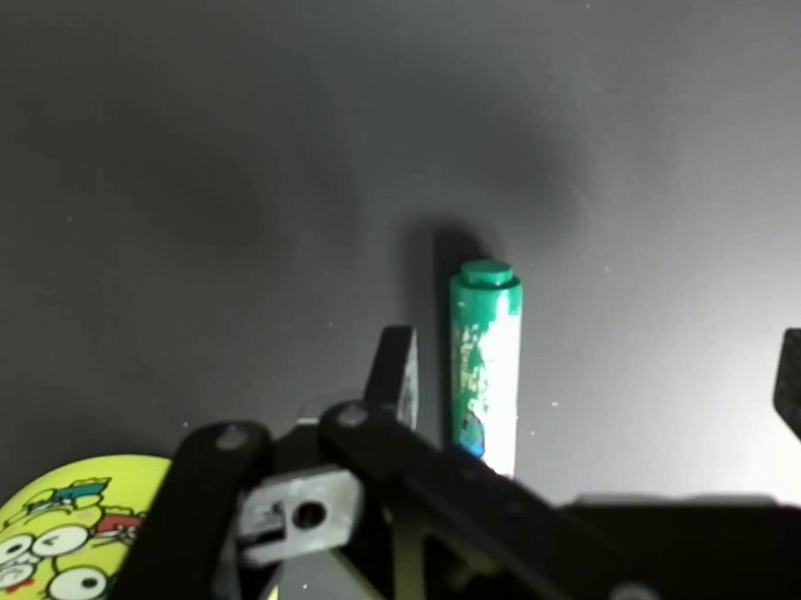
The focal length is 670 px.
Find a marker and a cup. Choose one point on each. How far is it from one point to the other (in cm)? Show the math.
Marker: pixel (484, 362), depth: about 17.9 cm
Cup: pixel (49, 526), depth: about 15.7 cm
Difference in the image plane: about 10.8 cm
Depth difference = 17.9 - 15.7 = 2.2 cm
Straight-line distance = sqrt(difference in the image plane^2 + depth difference^2) = sqrt(10.8^2 + 2.2^2) = 11.0 cm
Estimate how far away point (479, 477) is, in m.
0.09
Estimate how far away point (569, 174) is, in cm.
18.9
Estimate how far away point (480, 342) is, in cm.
17.7
